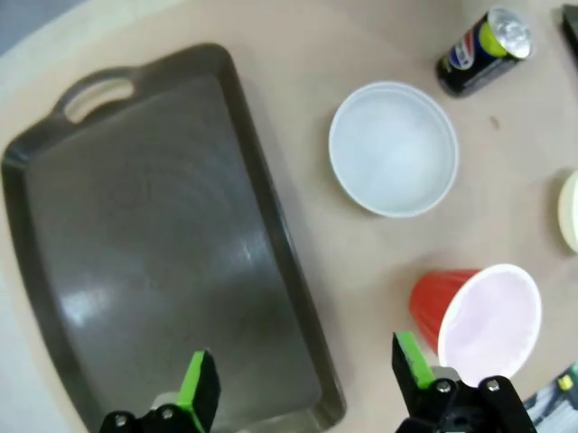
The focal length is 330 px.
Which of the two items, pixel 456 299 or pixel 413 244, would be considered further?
pixel 413 244

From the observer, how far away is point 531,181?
304 mm

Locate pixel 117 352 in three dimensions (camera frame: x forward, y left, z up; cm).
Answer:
(28.9, 17.7, -13.6)

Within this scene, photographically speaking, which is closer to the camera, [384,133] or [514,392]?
[514,392]

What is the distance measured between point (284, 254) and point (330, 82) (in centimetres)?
16.9

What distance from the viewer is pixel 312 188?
0.296 m

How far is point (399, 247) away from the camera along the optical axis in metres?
0.300

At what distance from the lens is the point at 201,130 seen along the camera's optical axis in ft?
0.948

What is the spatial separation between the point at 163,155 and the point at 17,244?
0.197 meters

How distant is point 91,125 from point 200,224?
0.159 m

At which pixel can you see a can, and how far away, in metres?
(483,53), 0.215 metres

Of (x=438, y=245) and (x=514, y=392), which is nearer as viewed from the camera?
(x=514, y=392)

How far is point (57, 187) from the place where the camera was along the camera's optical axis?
284 millimetres

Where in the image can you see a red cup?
[479, 316]

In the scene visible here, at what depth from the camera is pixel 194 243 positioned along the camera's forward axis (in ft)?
0.950

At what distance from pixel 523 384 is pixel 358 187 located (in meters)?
0.344

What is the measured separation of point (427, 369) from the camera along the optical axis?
95mm

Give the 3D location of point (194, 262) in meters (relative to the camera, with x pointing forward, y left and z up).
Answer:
(0.290, 0.086, -0.037)

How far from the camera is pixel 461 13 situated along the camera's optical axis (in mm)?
297
